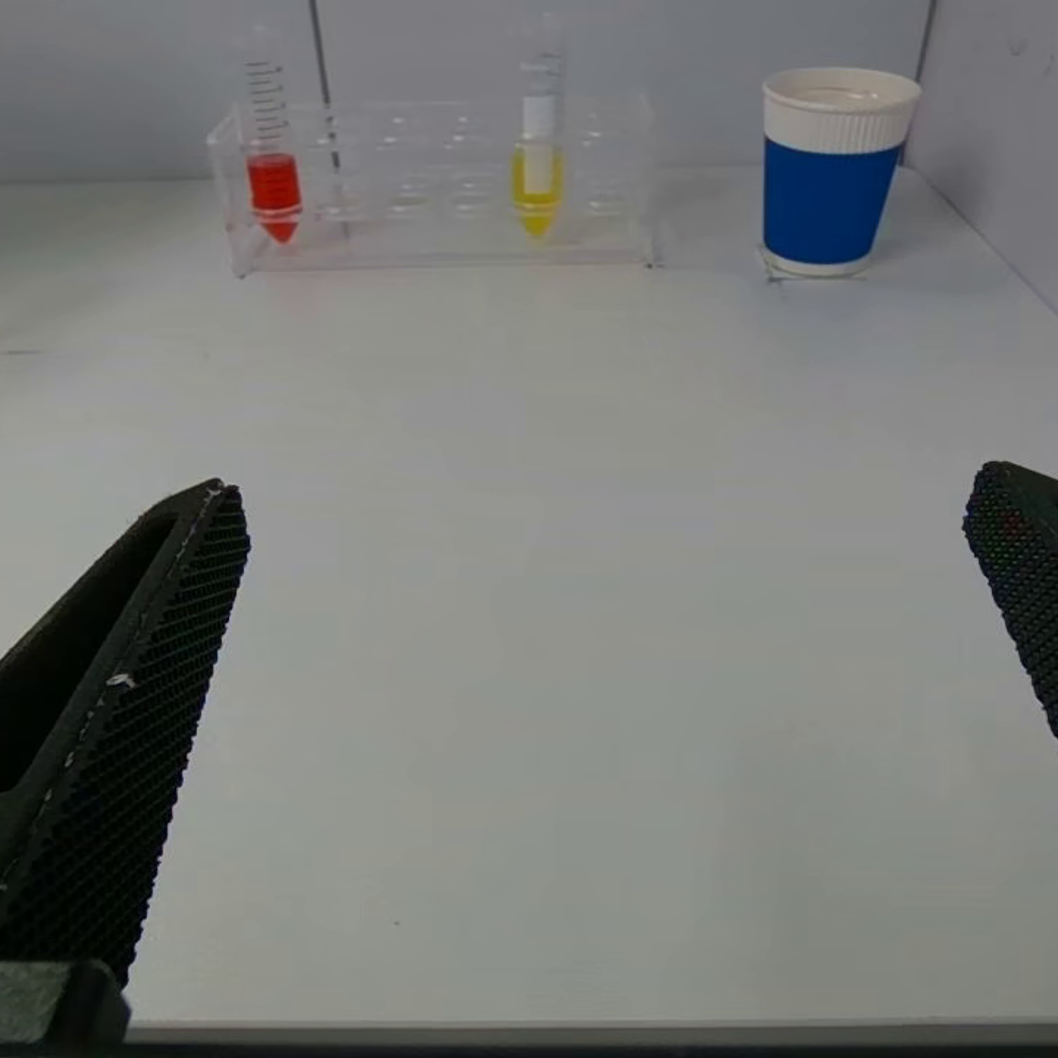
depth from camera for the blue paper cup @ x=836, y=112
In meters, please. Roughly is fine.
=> 0.45
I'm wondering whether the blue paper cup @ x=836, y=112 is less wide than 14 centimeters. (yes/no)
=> yes
